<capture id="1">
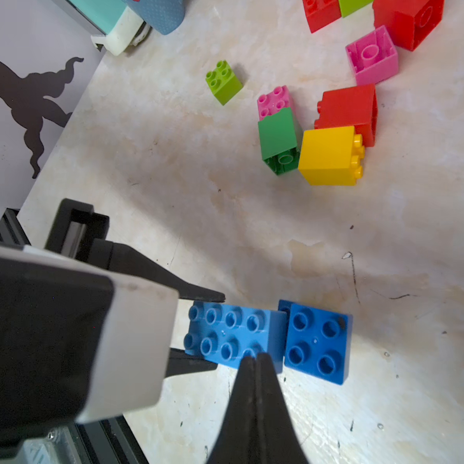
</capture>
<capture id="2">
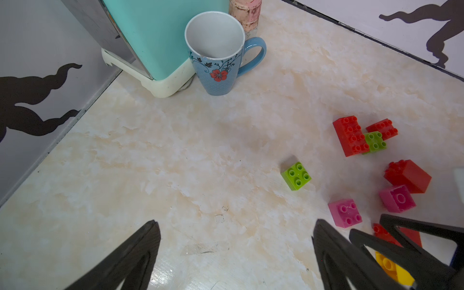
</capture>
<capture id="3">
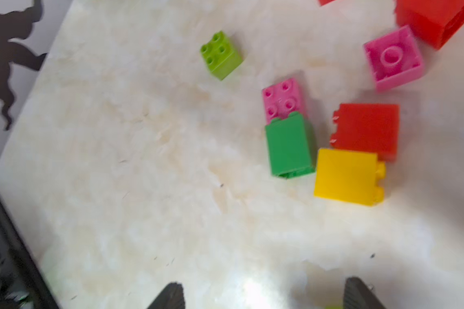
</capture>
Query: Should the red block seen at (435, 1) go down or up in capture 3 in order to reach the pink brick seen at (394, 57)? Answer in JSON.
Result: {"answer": "down"}
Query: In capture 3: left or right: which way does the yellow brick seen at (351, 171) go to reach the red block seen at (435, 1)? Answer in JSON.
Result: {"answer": "right"}
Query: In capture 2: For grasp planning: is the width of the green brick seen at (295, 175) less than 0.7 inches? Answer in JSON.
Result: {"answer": false}
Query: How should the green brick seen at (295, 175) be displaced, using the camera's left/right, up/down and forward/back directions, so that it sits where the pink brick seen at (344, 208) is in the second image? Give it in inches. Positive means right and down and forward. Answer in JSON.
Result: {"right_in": 2.7, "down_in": 1.7, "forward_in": -0.4}
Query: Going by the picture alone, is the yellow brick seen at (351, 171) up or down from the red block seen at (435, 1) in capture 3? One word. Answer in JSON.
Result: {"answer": "down"}
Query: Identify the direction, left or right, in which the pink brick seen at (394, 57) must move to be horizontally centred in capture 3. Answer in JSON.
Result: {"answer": "left"}
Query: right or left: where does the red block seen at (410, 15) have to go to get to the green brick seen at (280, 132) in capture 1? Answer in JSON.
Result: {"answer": "left"}
